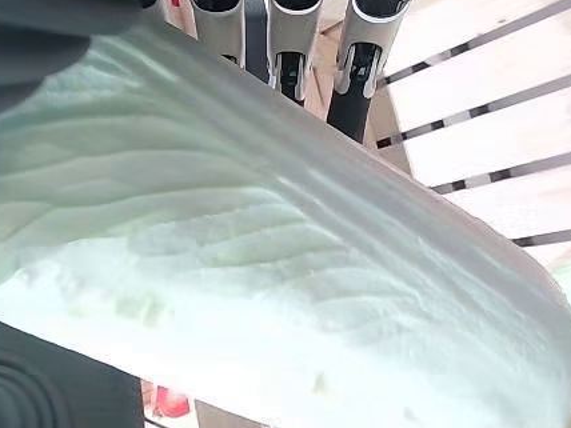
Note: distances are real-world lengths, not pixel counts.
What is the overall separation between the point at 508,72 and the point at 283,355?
20.89 inches

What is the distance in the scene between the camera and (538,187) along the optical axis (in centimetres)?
50.4

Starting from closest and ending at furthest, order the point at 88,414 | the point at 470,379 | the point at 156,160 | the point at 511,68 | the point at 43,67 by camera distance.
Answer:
the point at 43,67 → the point at 156,160 → the point at 470,379 → the point at 88,414 → the point at 511,68

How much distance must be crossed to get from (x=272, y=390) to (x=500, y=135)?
1.684ft

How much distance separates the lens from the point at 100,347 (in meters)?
0.086

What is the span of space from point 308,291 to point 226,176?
31mm

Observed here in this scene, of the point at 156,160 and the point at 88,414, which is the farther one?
the point at 88,414

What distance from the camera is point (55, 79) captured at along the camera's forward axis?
7.4 cm

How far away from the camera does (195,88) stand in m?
0.079

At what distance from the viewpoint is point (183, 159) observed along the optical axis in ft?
0.259

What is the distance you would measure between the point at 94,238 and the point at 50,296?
0.050 ft

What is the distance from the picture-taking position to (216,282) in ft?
0.279

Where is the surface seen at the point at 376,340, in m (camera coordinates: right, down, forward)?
(0.021, 0.029, 0.098)

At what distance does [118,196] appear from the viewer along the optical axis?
7.8cm

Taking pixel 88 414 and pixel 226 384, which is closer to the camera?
pixel 226 384

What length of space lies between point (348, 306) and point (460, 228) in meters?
0.042

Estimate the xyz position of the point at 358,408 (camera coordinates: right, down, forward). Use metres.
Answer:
(0.017, 0.046, 0.102)

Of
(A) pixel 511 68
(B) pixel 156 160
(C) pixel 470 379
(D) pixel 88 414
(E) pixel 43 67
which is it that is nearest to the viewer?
(E) pixel 43 67

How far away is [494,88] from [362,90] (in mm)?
435

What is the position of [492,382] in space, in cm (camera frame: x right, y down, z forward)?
(4.9, 4.0, 10.6)

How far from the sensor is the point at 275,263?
0.287 ft

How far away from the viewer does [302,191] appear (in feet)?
0.288

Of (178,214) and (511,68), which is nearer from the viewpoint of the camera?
(178,214)
